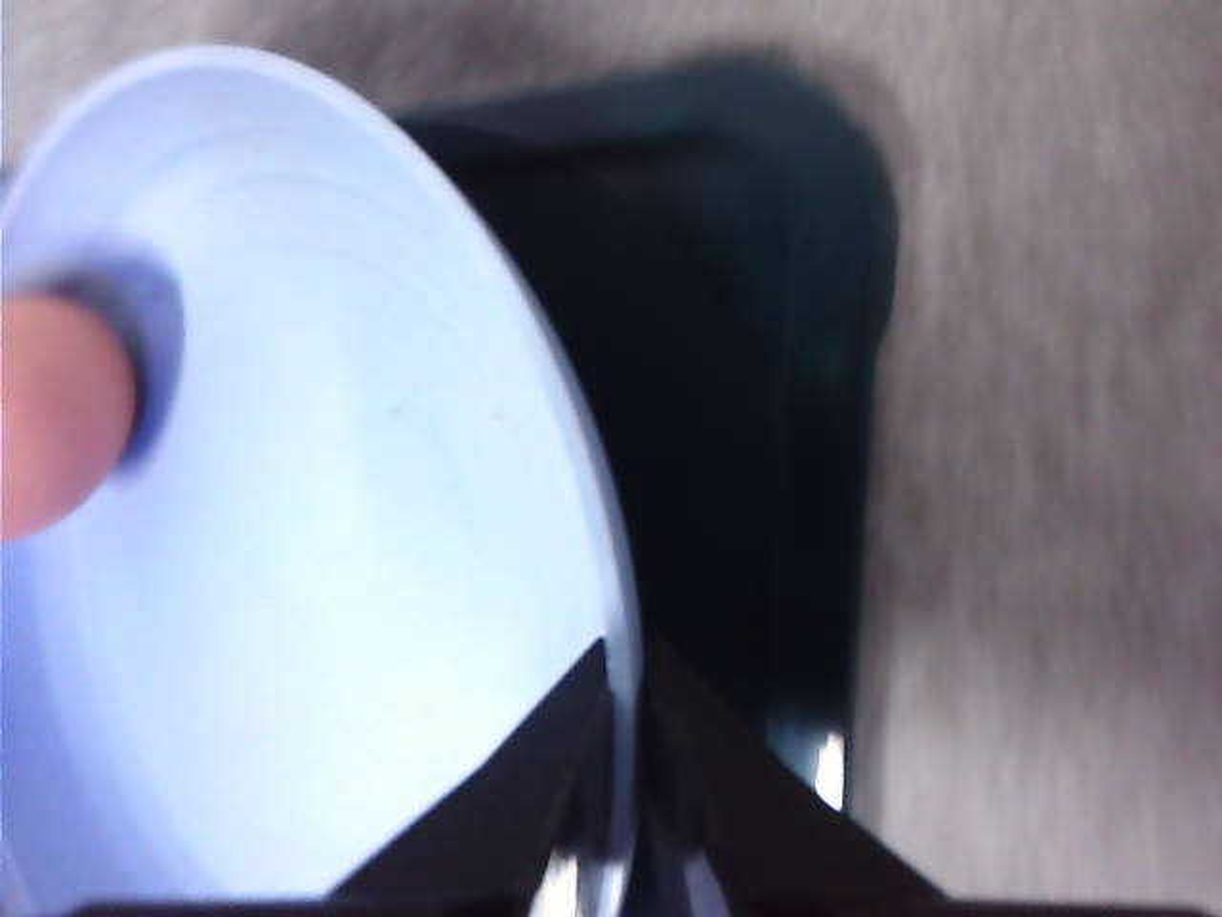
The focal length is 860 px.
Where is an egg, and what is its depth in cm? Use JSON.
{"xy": [60, 413], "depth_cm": 16.6}
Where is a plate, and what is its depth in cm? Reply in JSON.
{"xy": [344, 535], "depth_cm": 16.4}
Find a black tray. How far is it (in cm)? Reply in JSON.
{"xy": [764, 381], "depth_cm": 12.3}
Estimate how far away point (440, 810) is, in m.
0.077
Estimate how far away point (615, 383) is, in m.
0.136
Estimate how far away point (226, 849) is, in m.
0.182
